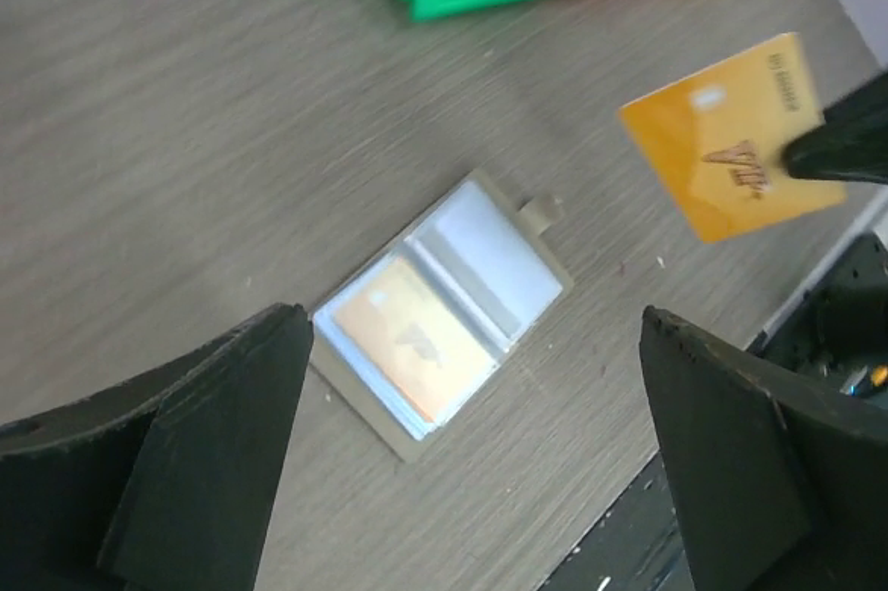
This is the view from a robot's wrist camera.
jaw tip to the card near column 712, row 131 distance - 4.0 in.
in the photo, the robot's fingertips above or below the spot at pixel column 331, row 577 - Above.
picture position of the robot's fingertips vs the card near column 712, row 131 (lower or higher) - Lower.
